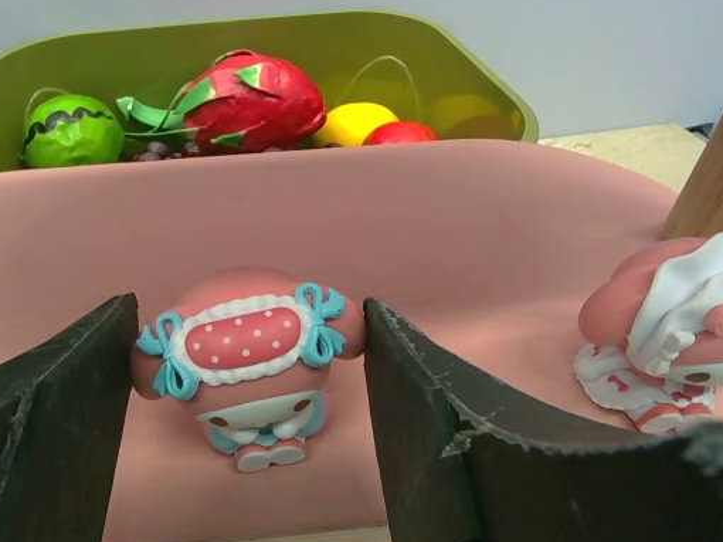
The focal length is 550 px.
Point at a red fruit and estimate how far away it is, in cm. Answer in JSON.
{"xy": [396, 132], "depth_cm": 45.2}
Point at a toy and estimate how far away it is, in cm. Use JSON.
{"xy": [245, 349], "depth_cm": 11.8}
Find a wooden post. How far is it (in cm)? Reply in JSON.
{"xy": [699, 210], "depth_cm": 20.2}
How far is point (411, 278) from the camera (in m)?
0.205
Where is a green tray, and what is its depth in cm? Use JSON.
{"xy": [145, 63], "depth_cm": 50.6}
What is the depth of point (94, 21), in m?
0.483
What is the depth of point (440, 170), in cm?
25.8
